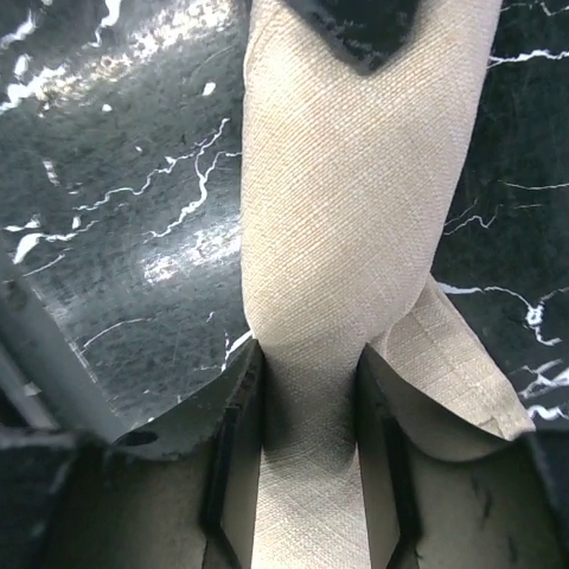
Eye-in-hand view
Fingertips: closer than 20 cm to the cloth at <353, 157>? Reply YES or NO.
YES

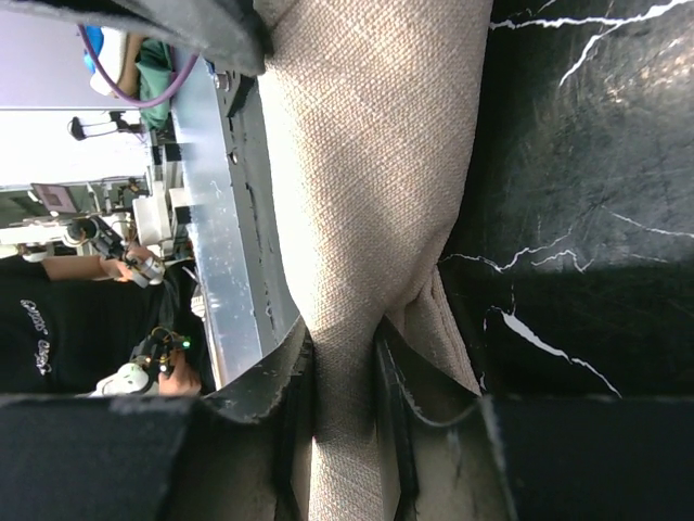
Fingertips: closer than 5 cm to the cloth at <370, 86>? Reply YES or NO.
NO

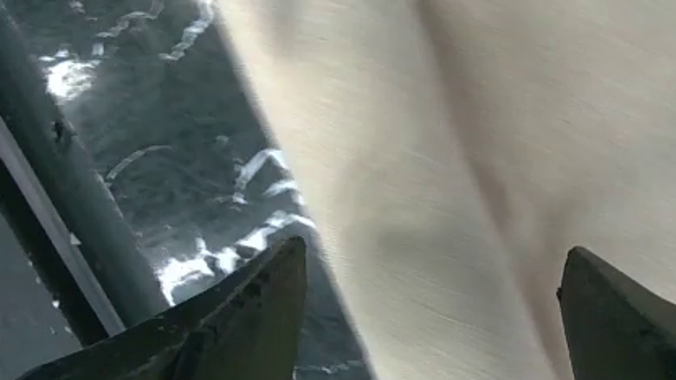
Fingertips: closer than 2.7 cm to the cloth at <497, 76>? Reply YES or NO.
NO

